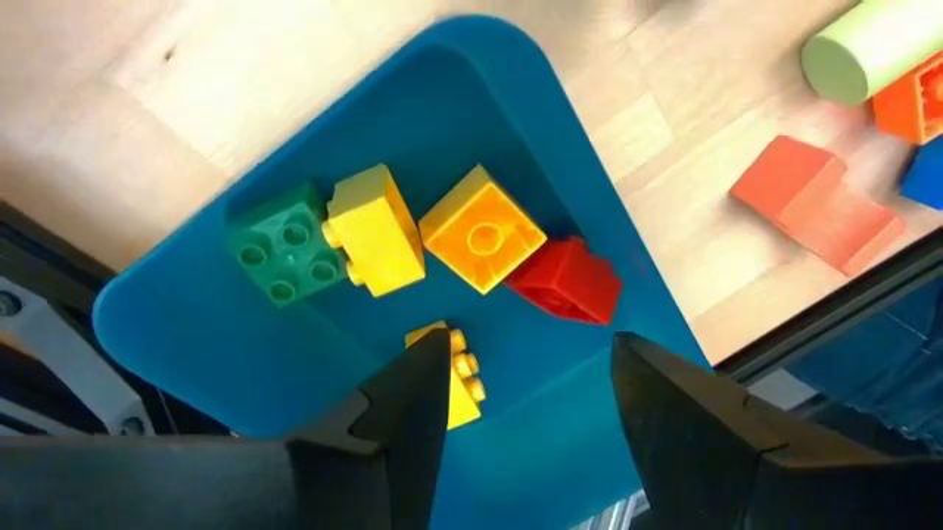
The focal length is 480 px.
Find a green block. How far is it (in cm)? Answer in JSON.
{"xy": [283, 252], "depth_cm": 15.8}
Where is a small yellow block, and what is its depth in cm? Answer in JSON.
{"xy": [369, 227], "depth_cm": 14.7}
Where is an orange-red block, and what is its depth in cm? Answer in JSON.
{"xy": [908, 102], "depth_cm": 17.5}
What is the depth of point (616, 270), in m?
0.188
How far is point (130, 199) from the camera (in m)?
0.161
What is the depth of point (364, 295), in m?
0.195
